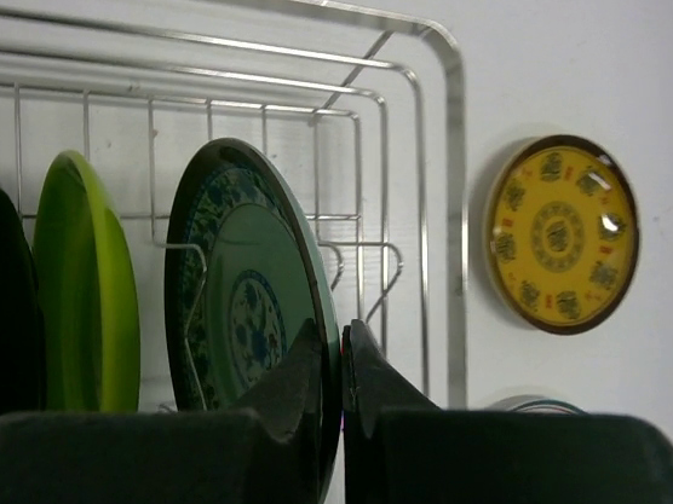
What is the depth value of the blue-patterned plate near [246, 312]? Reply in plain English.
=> The blue-patterned plate near [246, 312] sits 18.4 cm from the camera.
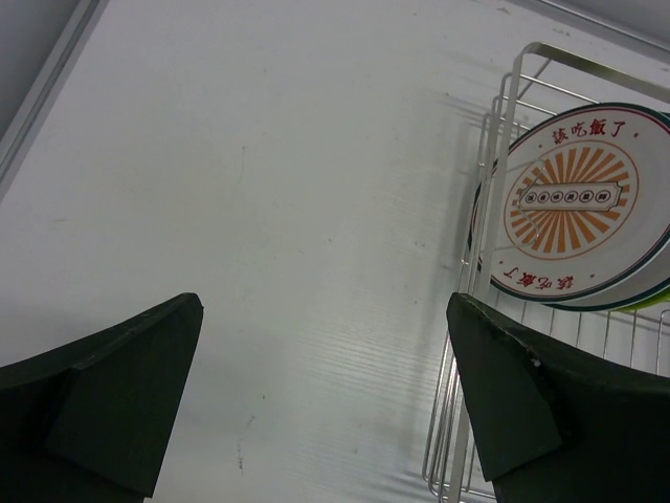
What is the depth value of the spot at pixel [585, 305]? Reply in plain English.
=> The spot at pixel [585, 305] sits 30.5 cm from the camera.
